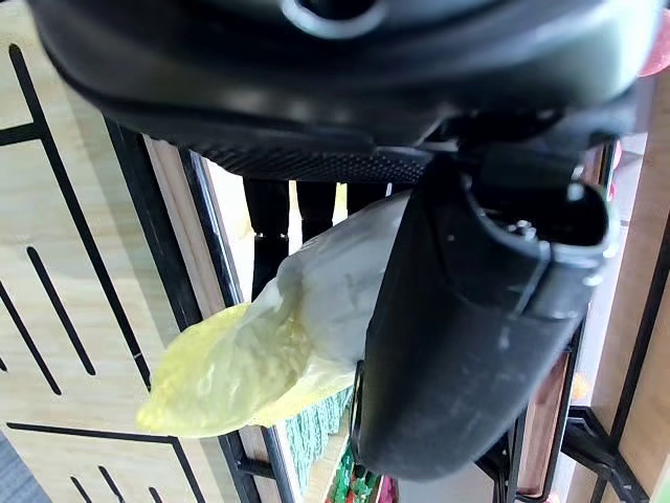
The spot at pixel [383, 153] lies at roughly 7.6 cm from the camera.
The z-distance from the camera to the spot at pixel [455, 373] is 6.4 cm.
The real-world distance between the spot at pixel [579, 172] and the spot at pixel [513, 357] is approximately 3.5 cm.
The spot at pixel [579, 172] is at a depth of 5.4 cm.
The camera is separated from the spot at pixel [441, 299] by 5.8 cm.
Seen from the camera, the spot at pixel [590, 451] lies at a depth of 89.5 cm.
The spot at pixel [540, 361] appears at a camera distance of 6.2 cm.
